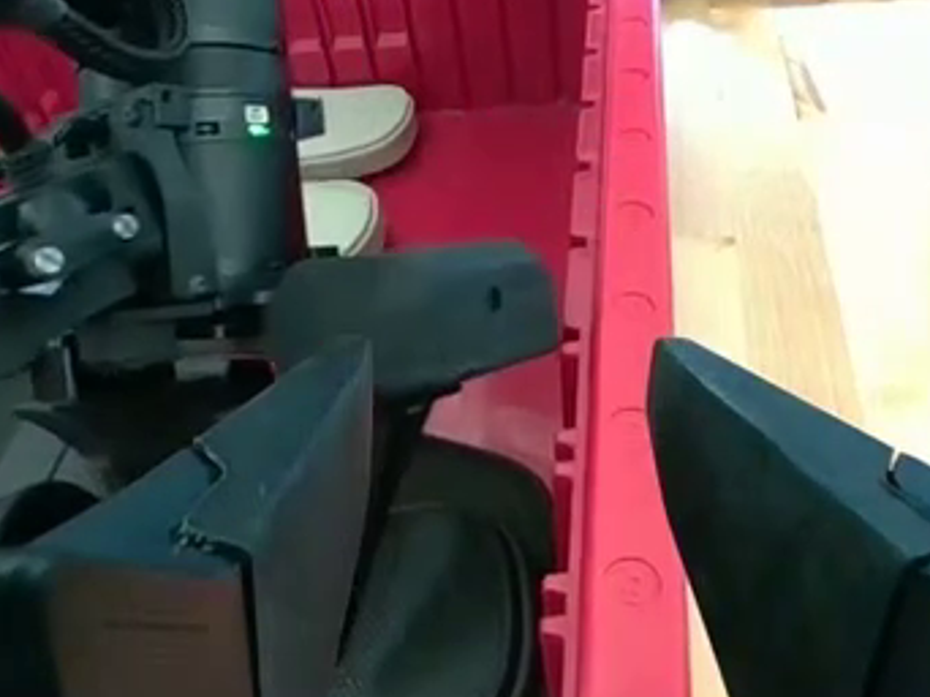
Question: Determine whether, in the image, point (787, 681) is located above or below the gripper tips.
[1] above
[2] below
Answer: [2] below

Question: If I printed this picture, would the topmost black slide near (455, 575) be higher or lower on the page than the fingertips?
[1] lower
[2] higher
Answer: [1] lower

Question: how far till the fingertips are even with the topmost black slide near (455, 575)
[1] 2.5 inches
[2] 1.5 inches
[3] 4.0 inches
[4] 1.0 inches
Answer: [3] 4.0 inches

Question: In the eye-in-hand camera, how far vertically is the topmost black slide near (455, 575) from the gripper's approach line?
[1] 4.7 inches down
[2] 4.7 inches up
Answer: [1] 4.7 inches down

